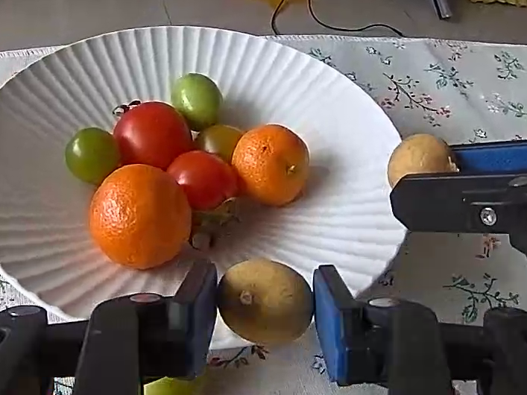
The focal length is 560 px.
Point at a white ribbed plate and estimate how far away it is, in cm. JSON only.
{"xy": [25, 208], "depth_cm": 22.1}
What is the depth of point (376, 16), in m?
1.236
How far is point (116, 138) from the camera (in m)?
0.259
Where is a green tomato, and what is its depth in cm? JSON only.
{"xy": [92, 153], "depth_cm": 24.3}
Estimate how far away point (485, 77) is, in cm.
43.0
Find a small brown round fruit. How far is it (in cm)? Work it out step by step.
Pixel: (265, 302)
Opposite edges: (265, 259), (265, 343)
Apparent size = 343 - 259 = 84 px
Physical size ~ 2.4 cm
Distance from the camera = focal length * physical size / apparent size = 560 * 2.4 / 84 = 16.0 cm
